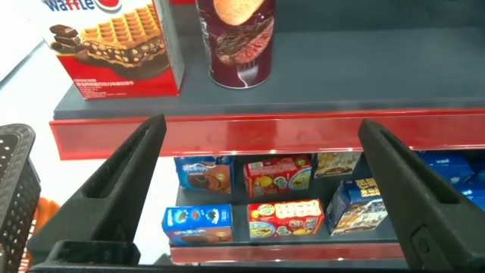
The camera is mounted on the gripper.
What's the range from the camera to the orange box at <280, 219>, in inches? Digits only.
19
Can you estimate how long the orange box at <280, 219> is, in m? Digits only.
0.14
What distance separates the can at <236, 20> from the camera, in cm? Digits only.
19
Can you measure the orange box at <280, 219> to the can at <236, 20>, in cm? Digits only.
38
